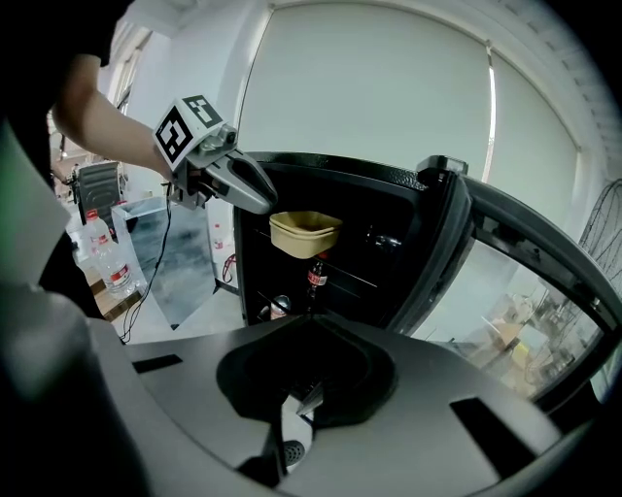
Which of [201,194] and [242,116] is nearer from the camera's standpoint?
[201,194]

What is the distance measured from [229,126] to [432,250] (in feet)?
0.945

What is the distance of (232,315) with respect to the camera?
101.5 cm

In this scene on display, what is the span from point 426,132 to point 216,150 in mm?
1102

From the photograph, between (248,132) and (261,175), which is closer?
(261,175)

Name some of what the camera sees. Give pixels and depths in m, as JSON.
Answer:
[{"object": "bottle", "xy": [315, 276], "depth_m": 0.418}]

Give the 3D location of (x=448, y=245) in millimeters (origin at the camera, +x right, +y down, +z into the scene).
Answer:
(104, 0, 89)

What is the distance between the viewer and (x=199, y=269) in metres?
0.954

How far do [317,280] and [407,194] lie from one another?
0.327m

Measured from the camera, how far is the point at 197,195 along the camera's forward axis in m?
0.187

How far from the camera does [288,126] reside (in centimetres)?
79.8

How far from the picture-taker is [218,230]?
1.028m

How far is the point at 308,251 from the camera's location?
268 millimetres

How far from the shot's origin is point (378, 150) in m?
0.747

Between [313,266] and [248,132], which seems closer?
[313,266]

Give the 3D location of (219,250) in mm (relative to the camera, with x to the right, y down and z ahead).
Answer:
(-748, 43, 1063)

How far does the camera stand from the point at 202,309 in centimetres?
98.2

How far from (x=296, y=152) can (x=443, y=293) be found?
0.260 meters
